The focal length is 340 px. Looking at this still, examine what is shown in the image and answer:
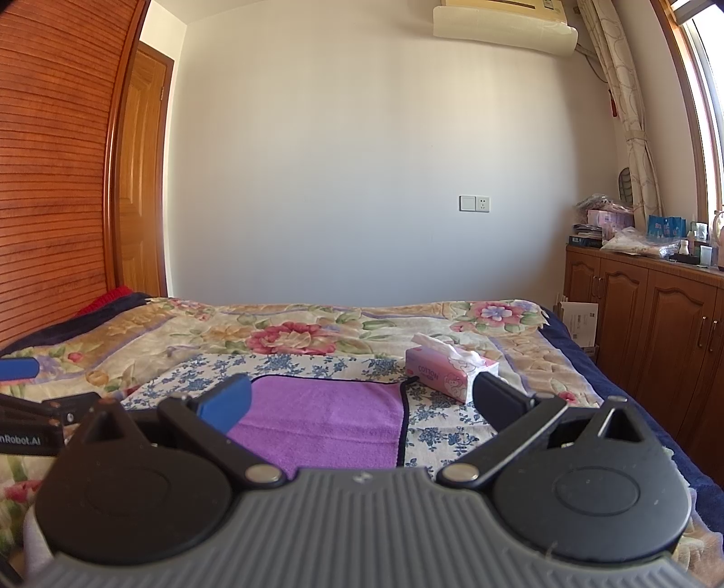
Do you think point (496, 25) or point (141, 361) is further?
point (496, 25)

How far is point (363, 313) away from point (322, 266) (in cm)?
86.3

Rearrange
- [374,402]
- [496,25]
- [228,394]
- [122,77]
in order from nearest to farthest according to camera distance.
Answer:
[228,394] → [374,402] → [122,77] → [496,25]

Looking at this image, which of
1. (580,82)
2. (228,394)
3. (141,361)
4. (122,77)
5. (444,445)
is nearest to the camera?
(228,394)

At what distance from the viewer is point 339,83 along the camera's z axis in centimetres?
164.2

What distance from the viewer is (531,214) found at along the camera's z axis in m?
1.681

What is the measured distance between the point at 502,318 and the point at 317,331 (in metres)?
0.570

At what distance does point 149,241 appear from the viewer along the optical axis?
69.41 inches

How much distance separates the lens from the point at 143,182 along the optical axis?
1.637 m

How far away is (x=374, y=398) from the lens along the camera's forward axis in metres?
0.532

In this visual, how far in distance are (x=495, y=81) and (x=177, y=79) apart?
6.862 feet

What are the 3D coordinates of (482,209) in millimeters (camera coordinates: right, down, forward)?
(647, -479, 1715)

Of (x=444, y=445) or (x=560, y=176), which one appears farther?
(x=560, y=176)

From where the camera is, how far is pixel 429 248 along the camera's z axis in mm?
1792

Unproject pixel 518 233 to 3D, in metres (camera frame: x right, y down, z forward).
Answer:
(0.863, -0.357, 1.713)

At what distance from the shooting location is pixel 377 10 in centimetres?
150.7

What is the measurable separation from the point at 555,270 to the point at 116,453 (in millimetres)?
2048

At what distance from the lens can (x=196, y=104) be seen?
5.667 feet

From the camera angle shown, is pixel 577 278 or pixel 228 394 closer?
pixel 228 394

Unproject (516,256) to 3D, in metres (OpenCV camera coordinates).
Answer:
(0.858, -0.230, 1.741)

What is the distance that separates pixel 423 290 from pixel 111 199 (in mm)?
1573

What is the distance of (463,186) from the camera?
1702 millimetres
